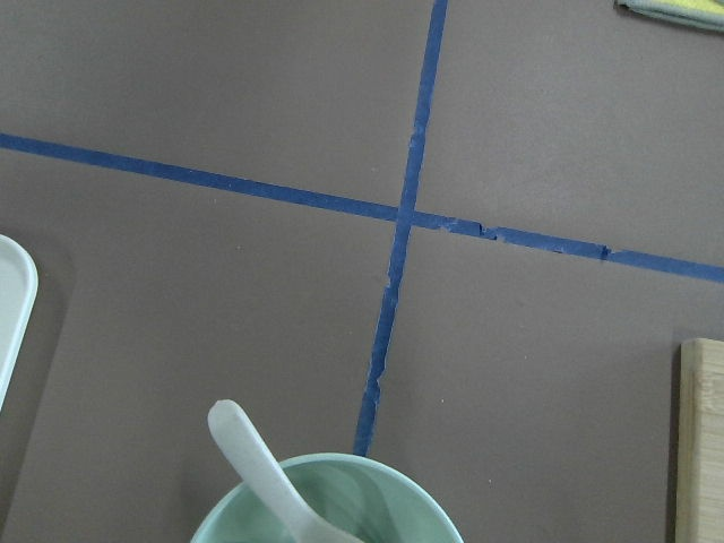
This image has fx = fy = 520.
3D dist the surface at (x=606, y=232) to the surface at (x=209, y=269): 0.249 meters
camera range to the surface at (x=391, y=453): 0.296 meters
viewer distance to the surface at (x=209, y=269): 0.321 meters
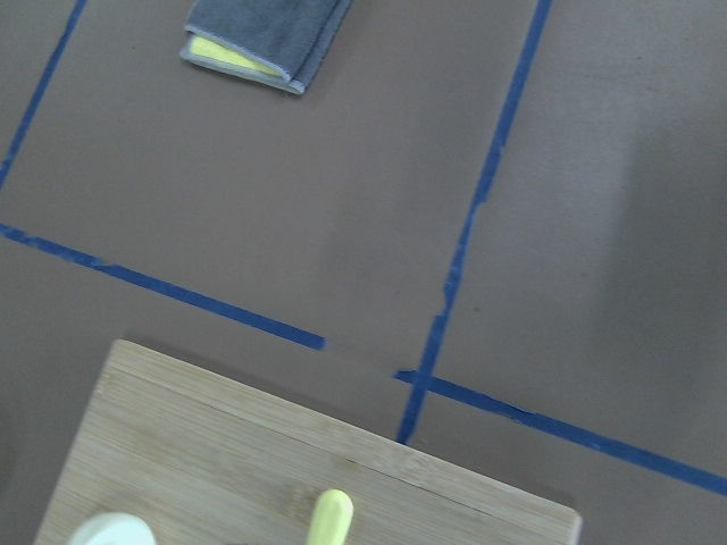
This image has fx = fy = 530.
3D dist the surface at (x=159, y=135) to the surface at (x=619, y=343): 0.381 meters
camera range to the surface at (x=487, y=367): 0.346 meters
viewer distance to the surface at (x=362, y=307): 0.371 meters
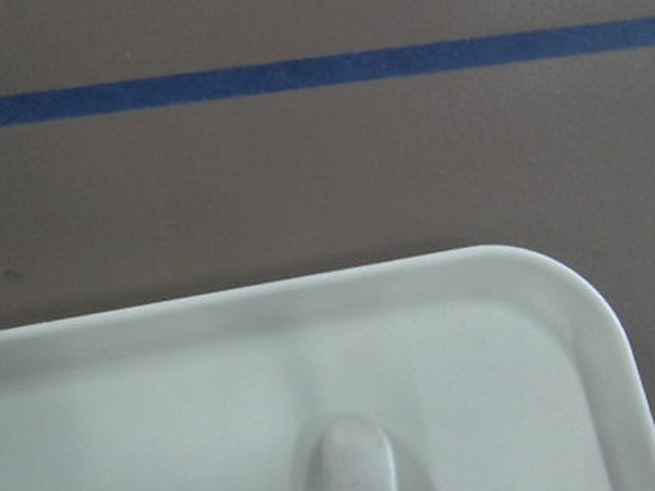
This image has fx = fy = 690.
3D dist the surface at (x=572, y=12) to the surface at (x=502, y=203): 0.068 meters
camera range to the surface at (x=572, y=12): 0.220 meters
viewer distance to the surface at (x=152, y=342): 0.181 meters
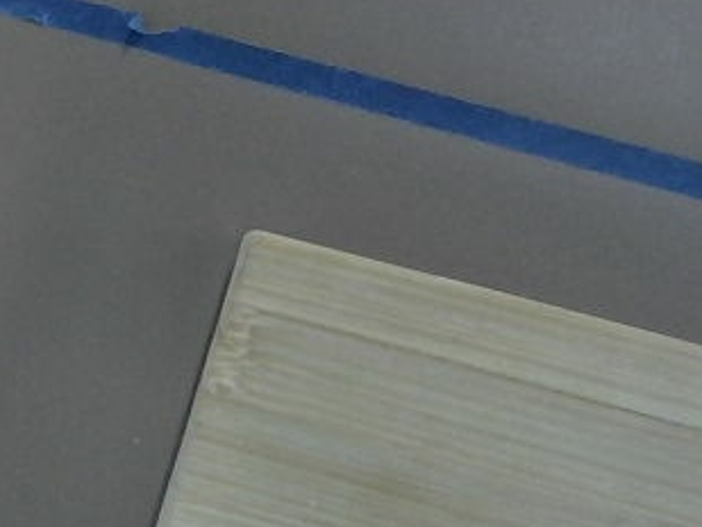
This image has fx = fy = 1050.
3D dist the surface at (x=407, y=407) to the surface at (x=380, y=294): 0.028 meters
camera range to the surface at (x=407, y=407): 0.262 meters
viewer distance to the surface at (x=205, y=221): 0.285 meters
